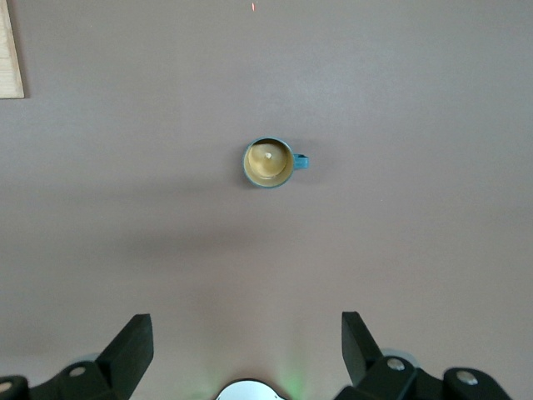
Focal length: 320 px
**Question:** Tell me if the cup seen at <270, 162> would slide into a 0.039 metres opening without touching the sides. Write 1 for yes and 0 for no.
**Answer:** 0

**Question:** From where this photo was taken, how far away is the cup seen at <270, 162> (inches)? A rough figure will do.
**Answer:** I'd say 23 inches.

